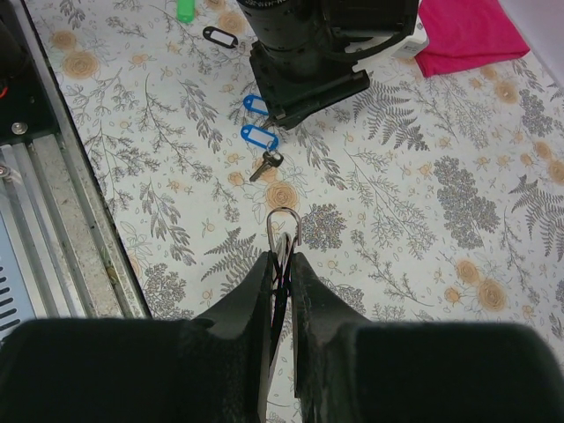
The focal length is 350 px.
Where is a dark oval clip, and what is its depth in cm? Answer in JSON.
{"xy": [212, 34], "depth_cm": 45.8}
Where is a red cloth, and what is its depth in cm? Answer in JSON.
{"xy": [472, 34], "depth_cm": 53.6}
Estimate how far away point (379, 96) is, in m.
0.484
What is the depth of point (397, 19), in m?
0.213
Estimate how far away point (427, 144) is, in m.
0.476
